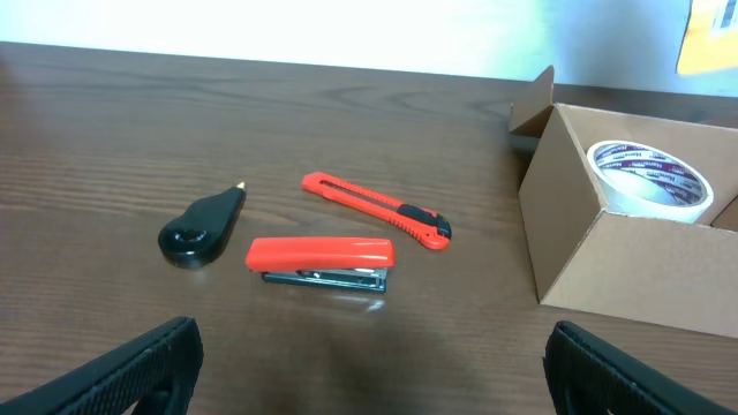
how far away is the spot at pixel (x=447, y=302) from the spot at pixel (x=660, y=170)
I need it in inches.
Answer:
roughly 7.5 in
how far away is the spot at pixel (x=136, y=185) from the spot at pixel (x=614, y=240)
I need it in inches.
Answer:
roughly 15.3 in
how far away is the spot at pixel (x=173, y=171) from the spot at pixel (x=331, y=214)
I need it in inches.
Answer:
roughly 6.6 in
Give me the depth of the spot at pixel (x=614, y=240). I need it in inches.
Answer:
roughly 8.8 in
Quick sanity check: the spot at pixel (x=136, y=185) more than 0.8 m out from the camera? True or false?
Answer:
false
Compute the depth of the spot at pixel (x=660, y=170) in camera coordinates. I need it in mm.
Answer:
roughly 283 mm
